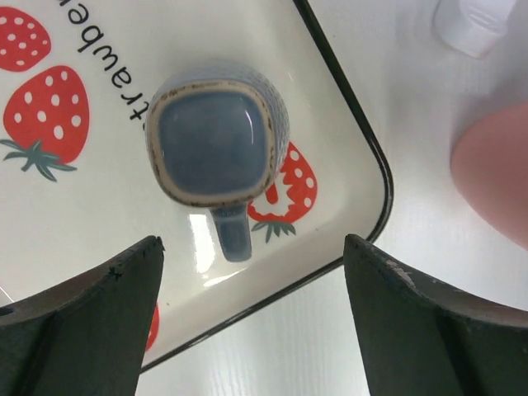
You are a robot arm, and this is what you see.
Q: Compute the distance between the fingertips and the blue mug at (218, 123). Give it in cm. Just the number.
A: 5.6
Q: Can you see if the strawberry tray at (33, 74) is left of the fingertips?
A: yes
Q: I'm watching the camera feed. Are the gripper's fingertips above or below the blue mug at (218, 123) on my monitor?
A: below
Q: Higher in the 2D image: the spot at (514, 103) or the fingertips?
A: the spot at (514, 103)
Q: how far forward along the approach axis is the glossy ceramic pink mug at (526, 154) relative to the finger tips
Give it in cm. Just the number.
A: 2.6
